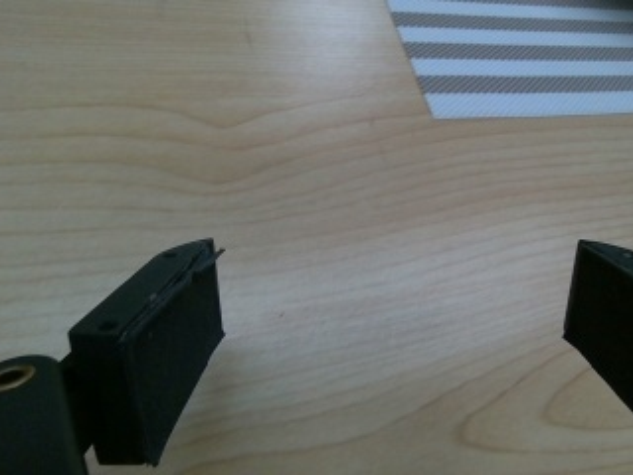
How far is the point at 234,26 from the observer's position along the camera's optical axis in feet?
0.61

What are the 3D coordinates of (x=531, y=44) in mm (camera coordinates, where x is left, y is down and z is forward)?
(-110, -99, 209)

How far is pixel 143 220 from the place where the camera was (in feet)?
0.46

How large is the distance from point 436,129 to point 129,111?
0.381 ft

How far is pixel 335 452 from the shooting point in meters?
0.11

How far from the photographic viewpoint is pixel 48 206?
0.14 m

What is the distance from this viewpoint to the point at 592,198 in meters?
0.17

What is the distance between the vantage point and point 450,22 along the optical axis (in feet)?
0.69

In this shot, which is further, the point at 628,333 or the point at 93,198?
the point at 93,198

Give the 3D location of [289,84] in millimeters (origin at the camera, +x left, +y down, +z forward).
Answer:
(10, -62, 175)

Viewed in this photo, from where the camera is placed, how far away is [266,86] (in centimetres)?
17.3

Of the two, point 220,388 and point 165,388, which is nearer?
point 165,388

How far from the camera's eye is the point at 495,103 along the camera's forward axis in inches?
7.25

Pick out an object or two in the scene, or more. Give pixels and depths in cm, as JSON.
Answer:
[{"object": "striped mat", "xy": [590, 60], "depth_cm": 20.9}]

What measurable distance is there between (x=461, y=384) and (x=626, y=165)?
0.13 metres

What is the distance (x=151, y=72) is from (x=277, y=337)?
11.4 cm

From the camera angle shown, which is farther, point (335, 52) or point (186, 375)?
point (335, 52)

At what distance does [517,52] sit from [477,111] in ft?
0.18
